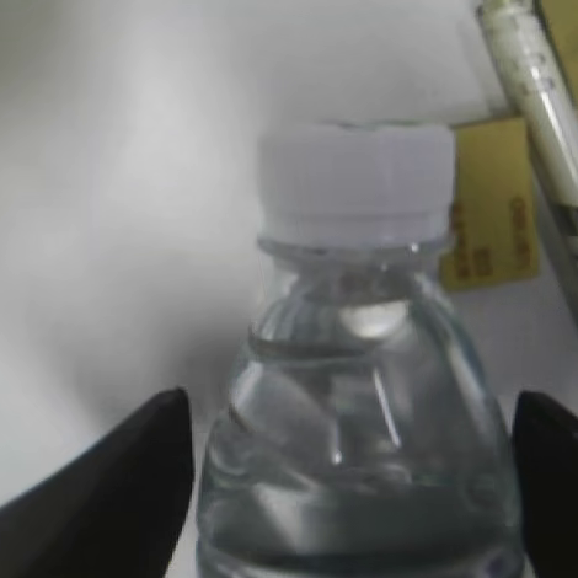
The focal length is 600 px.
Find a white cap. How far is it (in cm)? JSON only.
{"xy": [340, 185], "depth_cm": 11.7}
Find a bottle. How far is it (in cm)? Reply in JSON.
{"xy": [358, 472], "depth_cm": 10.3}
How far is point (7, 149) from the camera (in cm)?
12.2
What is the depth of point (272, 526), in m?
0.103
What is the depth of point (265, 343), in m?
0.125
